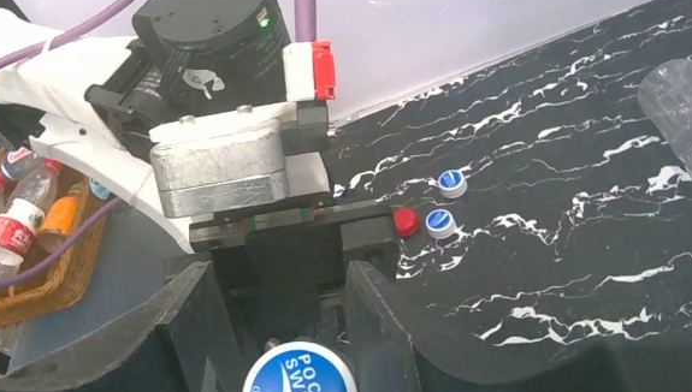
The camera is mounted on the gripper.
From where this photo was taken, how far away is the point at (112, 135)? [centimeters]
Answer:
32.2 centimeters
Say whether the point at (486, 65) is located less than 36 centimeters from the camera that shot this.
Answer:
Nope
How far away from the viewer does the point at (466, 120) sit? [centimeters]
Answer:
68.5 centimeters
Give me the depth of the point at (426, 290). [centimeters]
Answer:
55.7 centimeters
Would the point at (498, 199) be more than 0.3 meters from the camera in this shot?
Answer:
Yep
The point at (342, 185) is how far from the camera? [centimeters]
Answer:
69.8 centimeters
